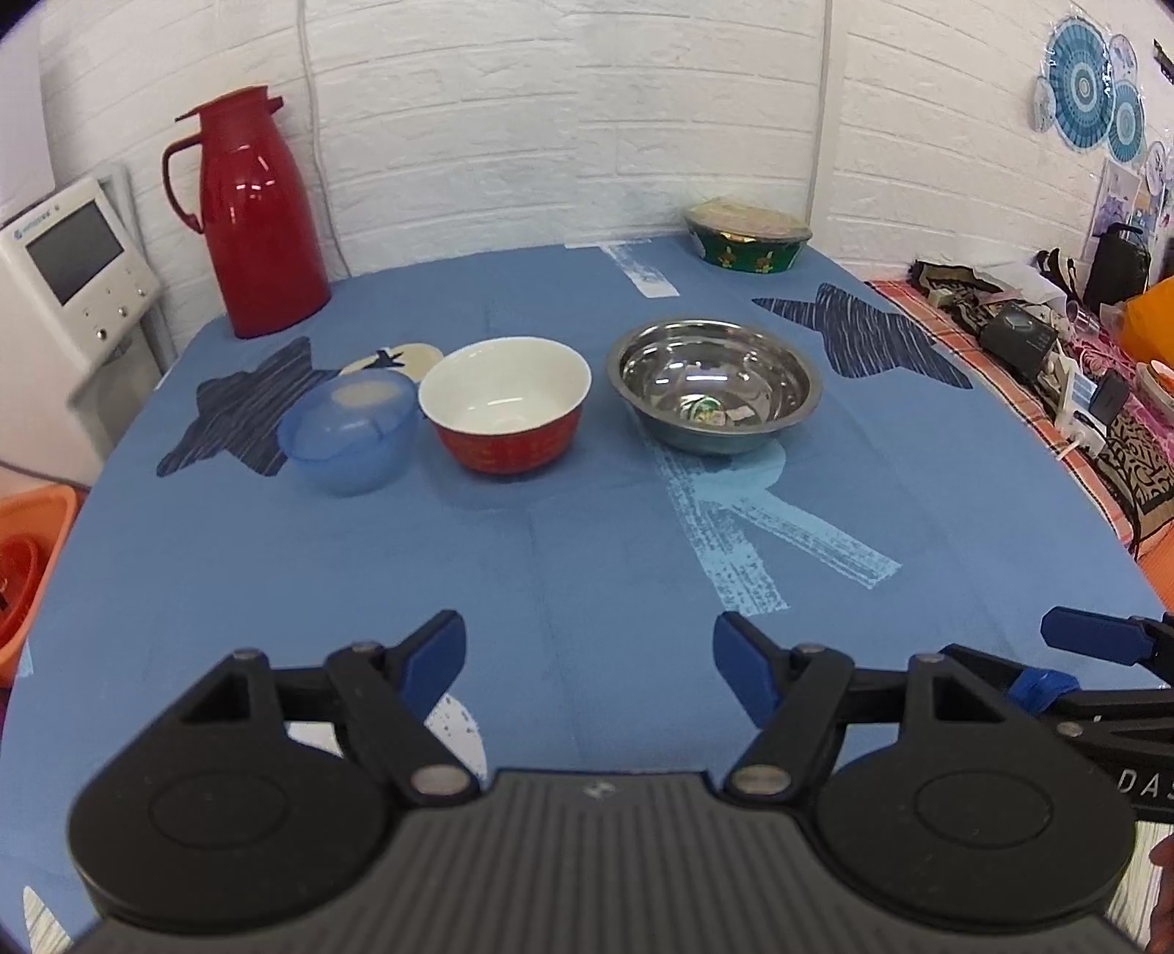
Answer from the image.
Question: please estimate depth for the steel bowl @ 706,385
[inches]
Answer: 15.5in

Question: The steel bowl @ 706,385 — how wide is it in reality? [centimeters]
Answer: 13.9cm

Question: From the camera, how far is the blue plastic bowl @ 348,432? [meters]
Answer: 0.380m

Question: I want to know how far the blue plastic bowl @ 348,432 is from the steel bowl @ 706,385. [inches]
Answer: 10.6in

